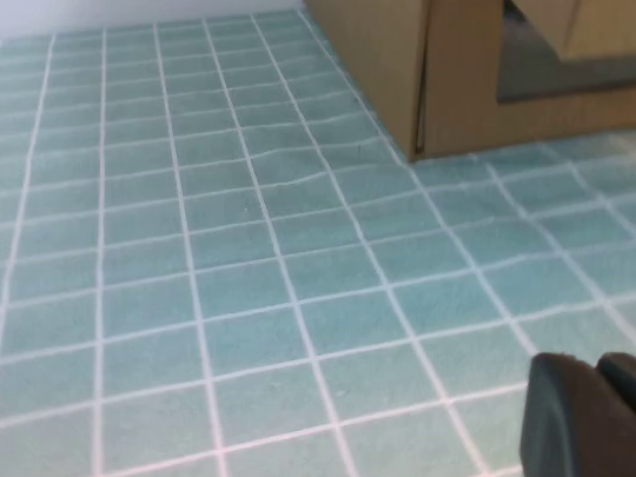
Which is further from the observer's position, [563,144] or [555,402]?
[563,144]

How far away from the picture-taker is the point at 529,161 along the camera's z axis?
43.8cm

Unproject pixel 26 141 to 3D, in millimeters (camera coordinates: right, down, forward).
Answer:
(-200, -66, 497)

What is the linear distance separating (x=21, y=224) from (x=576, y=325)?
0.303 metres

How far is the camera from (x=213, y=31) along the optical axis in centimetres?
65.7

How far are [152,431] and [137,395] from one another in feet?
0.073

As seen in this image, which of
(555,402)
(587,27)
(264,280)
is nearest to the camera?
(555,402)

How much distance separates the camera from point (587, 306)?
330mm

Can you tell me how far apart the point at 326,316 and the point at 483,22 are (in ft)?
0.621

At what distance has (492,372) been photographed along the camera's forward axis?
0.983 feet

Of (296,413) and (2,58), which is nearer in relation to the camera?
(296,413)

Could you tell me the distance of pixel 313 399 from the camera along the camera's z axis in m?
0.293

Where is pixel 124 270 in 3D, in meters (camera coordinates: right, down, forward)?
(-0.100, 0.017, 0.372)

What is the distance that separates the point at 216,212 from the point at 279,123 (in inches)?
4.46

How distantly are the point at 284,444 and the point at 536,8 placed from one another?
0.192 metres

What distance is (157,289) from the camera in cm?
35.7

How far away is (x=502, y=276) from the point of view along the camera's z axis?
35.1 cm

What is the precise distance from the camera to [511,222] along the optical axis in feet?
1.271

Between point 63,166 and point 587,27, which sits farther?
point 63,166

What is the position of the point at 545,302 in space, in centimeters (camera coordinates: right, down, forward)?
(10.6, 3.0, 33.4)

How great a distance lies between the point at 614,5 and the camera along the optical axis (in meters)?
0.251

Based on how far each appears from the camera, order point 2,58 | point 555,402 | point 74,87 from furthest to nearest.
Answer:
point 2,58, point 74,87, point 555,402

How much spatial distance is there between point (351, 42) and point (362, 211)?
18.9 centimetres
